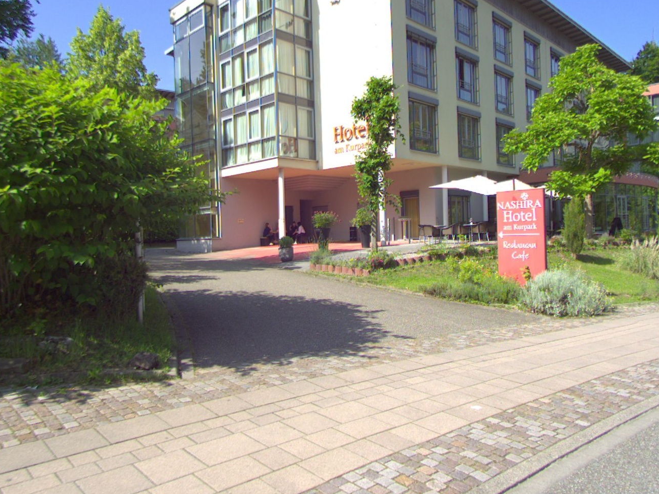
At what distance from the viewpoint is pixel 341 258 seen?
55.8 feet

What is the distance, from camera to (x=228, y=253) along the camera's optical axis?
23.2 meters

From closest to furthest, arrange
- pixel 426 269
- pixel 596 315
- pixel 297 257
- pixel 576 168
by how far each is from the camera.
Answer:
1. pixel 596 315
2. pixel 426 269
3. pixel 297 257
4. pixel 576 168

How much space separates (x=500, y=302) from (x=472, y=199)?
59.1 feet

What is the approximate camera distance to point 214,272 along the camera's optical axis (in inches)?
551

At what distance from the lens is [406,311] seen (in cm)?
978

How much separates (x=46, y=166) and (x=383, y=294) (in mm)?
7972

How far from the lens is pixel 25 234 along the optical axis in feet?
16.7

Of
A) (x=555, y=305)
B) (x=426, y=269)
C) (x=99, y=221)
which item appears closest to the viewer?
(x=99, y=221)

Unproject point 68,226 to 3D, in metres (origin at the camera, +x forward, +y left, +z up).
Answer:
(5.45, 2.92, 0.22)

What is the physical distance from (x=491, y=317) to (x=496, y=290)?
1.65 m

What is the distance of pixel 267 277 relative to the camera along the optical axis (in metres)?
13.6

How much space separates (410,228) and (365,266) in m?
13.6

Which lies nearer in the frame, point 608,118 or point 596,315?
point 596,315

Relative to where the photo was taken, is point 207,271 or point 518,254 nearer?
point 518,254

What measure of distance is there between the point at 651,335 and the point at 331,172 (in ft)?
65.3

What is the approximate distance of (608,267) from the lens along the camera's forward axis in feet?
58.0

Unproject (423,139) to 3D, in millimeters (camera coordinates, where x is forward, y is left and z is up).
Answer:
(23995, -4361, 4864)

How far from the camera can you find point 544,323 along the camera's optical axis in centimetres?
918

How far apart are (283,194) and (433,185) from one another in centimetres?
996

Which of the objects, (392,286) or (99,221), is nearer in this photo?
(99,221)

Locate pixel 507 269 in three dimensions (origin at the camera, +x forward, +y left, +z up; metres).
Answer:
(12.52, -4.25, -0.52)

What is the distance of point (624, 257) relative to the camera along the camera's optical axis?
1856 centimetres
